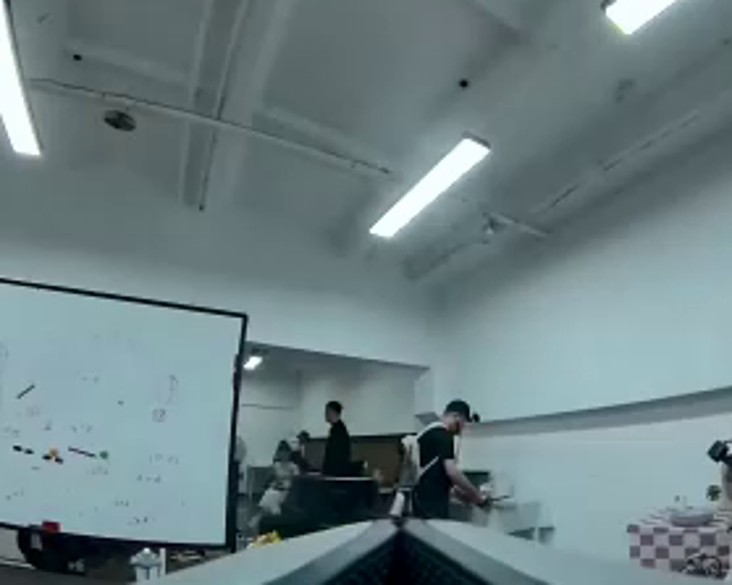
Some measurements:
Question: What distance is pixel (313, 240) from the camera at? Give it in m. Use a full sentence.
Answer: The z-distance from the camera to pixel (313, 240) is 4.18 meters.

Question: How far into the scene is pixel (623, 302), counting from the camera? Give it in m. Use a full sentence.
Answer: The camera depth at pixel (623, 302) is 2.58 meters.

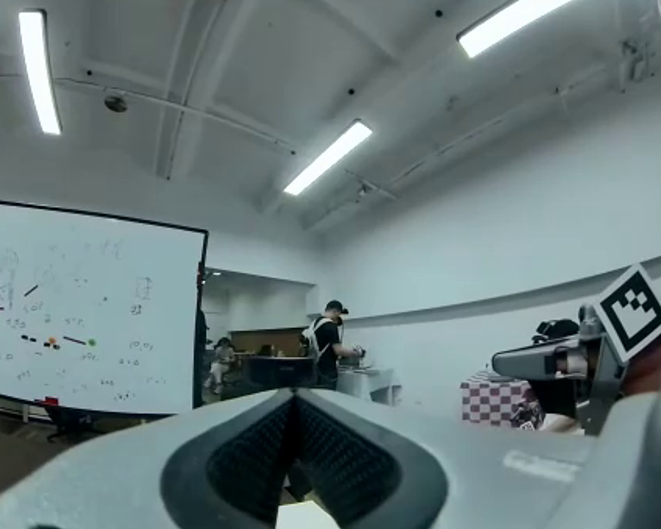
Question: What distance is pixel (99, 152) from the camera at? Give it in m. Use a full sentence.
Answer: The z-distance from the camera to pixel (99, 152) is 2.14 meters.

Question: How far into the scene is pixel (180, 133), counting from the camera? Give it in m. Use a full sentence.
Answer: The camera depth at pixel (180, 133) is 2.16 meters.

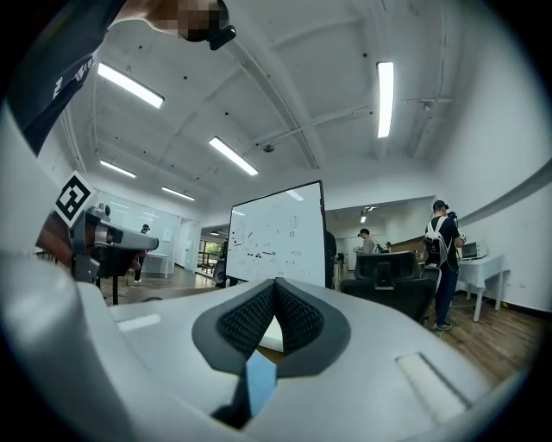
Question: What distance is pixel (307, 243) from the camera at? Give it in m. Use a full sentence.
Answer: The z-distance from the camera to pixel (307, 243) is 0.97 meters.

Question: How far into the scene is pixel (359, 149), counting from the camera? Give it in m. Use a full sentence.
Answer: The camera depth at pixel (359, 149) is 2.65 meters.

